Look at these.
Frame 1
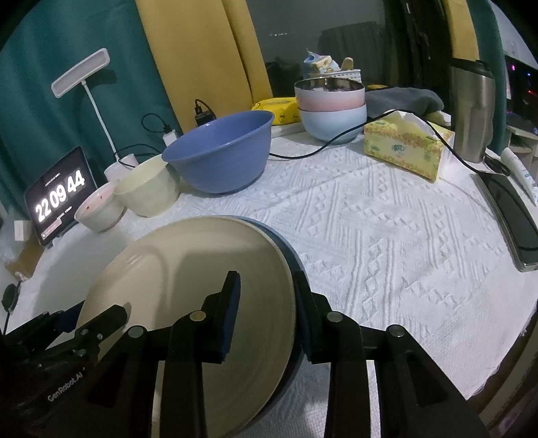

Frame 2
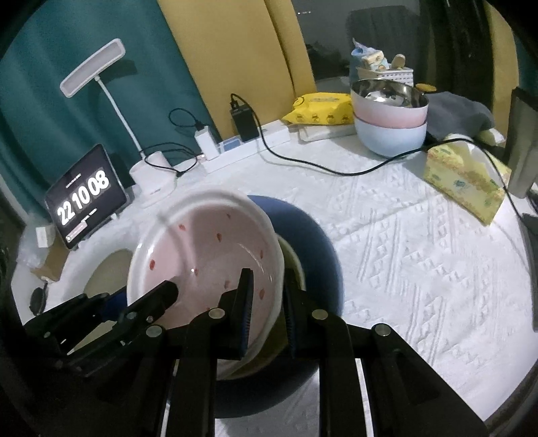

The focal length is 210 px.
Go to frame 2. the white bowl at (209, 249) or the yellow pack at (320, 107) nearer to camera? the white bowl
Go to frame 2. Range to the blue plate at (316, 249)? about 12.3 cm
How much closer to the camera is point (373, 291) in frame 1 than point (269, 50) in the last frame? 15.6 cm
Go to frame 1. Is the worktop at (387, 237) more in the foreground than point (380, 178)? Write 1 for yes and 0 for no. 1
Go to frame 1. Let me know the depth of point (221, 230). about 17.0 cm
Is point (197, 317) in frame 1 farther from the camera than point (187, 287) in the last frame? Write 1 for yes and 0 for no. 0
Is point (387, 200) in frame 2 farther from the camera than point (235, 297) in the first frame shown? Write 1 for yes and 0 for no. 1
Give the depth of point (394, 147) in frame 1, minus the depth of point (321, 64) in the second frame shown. -29.4 cm
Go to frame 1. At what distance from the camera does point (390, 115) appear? about 22.6 cm
